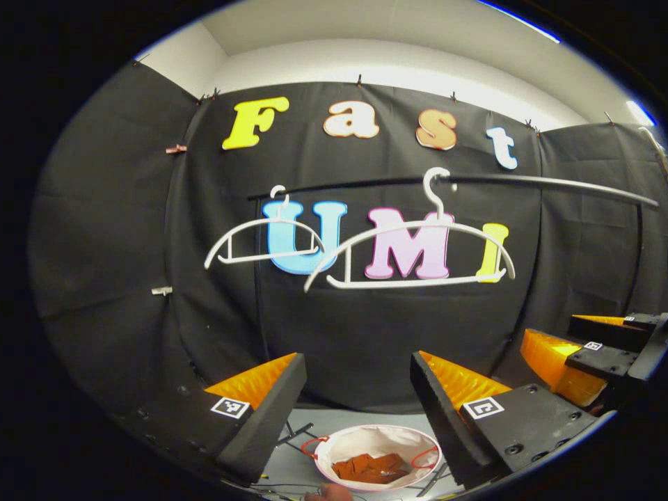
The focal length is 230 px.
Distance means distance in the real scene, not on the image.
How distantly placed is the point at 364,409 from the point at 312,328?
693mm

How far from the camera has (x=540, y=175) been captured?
77.4cm

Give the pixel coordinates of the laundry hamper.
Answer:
[340, 447]

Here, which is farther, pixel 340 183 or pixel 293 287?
pixel 293 287

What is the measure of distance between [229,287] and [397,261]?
72.6 cm

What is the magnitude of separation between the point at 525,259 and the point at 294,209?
113.4 centimetres

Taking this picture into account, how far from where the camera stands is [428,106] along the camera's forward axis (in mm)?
804

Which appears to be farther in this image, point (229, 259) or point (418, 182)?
point (229, 259)

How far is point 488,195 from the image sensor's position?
0.795 metres

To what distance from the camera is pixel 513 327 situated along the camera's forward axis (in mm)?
858

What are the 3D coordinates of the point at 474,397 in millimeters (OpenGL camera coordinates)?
(61, -76, -63)

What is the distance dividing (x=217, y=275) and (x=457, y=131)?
1.331 metres

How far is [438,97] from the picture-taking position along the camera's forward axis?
0.793 metres

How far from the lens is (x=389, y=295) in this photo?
868 millimetres

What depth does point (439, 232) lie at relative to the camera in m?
0.835

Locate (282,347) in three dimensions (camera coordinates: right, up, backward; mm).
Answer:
(-243, -495, -906)

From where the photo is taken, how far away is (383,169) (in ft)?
2.785
